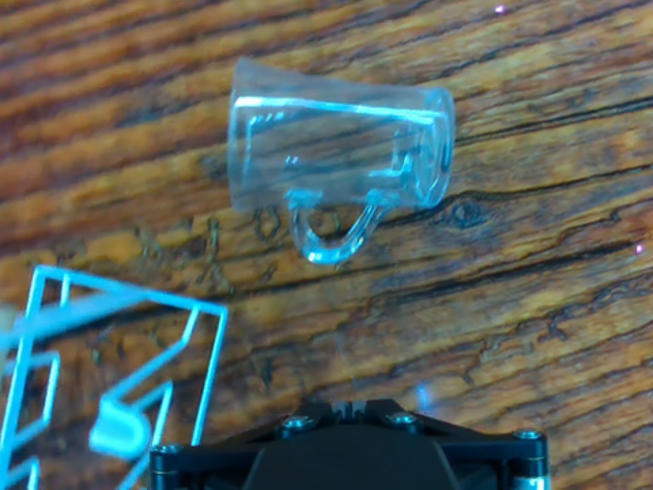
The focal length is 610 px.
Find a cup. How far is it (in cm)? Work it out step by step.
Position in the image: (338, 142)
Opposite edges: (227, 153), (447, 186)
Size in pixels = sqrt((447 - 227)^2 + (186 - 153)^2) = 222 px
Physical size ≈ 14.9 cm
Distance = focal length * physical size / size in pixels = 610 * 14.9 / 222 = 40.9 cm
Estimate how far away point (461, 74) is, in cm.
42.6
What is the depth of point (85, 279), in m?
0.430
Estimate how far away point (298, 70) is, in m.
0.426
